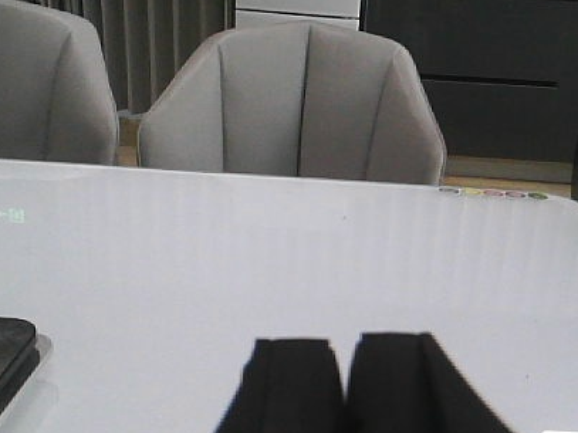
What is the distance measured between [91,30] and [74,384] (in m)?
0.85

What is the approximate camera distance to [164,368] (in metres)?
0.49

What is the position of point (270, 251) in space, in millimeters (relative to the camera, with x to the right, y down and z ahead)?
(-18, 34, 674)

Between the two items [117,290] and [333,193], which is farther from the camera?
[333,193]

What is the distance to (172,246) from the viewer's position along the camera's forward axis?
2.227ft

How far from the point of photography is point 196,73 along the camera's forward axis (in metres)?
1.12

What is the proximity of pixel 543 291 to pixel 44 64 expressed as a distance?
86.8 centimetres

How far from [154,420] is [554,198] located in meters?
0.60

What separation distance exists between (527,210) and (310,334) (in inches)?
15.57

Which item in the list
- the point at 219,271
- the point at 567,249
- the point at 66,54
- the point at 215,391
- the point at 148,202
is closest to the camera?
the point at 215,391

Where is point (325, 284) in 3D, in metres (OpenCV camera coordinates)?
(0.033, 0.060, 0.614)

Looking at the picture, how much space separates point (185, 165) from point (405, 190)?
405 mm

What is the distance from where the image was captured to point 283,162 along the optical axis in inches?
46.19

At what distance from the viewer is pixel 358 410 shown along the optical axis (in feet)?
0.33

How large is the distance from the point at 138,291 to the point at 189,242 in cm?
10.9

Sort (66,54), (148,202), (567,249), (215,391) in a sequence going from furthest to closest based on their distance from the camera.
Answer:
(66,54) > (148,202) > (567,249) > (215,391)

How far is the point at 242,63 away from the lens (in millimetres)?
1149

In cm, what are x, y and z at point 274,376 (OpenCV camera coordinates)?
(-0.2, 2.4, 10.6)

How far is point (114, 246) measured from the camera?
673mm

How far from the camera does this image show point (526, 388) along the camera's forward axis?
0.48 m

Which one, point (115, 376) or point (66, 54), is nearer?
point (115, 376)

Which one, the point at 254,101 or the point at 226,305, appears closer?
the point at 226,305

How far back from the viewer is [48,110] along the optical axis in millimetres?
1143
